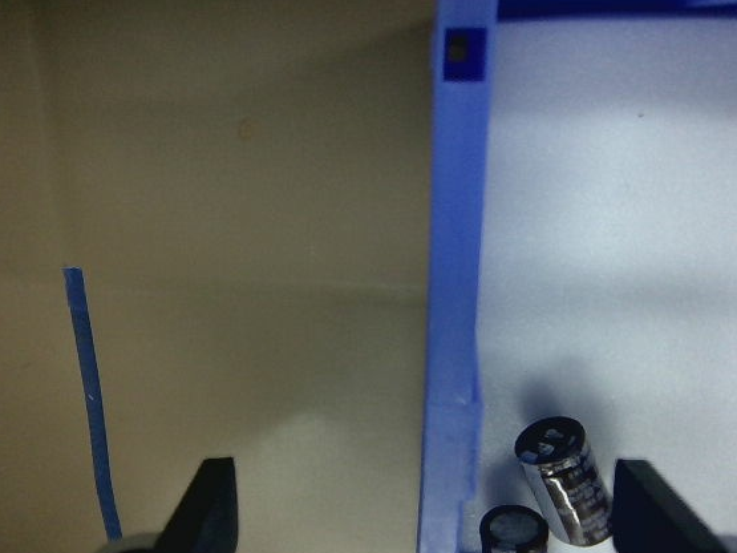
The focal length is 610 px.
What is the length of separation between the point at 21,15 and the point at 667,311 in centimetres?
30.0

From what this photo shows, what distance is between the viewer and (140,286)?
0.983ft

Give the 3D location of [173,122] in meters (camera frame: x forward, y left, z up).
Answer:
(0.273, 0.087, 0.068)

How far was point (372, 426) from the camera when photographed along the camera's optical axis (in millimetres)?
307

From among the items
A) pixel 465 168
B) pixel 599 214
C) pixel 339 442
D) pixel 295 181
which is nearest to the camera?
pixel 465 168

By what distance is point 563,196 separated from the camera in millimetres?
239

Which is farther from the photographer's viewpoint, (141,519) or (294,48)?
(141,519)

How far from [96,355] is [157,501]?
0.093 metres

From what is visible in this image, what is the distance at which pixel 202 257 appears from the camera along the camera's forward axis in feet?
0.952

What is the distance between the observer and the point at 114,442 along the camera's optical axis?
333mm

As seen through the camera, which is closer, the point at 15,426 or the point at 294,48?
the point at 294,48

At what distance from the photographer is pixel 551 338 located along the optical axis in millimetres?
258

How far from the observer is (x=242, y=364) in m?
0.306

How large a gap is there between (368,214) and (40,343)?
188 mm

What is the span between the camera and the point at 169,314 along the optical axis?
303mm

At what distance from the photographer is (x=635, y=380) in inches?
10.21

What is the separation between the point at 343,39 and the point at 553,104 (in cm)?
9.0

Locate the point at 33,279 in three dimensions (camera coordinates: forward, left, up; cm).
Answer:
(30.6, 16.8, -0.2)

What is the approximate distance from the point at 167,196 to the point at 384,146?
0.103 metres

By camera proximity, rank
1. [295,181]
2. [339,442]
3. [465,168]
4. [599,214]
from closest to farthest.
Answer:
1. [465,168]
2. [599,214]
3. [295,181]
4. [339,442]

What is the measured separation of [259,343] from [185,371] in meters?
0.044

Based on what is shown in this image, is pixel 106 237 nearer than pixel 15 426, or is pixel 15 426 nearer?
pixel 106 237

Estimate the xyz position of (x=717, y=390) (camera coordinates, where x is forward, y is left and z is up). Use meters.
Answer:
(0.256, -0.145, -0.047)
